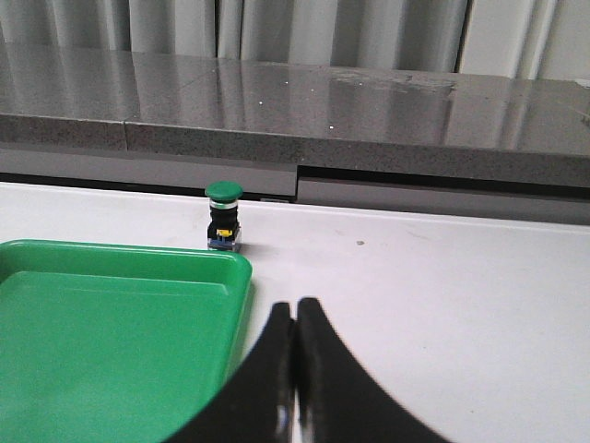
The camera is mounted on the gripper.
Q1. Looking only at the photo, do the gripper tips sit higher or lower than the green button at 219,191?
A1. lower

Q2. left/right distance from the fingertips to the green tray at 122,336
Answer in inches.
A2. left by 5.6

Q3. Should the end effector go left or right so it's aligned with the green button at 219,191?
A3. left

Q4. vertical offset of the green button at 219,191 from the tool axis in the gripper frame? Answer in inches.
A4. down by 2.8

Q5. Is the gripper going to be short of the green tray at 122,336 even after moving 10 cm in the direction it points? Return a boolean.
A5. true

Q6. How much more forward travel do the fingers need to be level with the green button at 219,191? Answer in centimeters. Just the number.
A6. 33.6

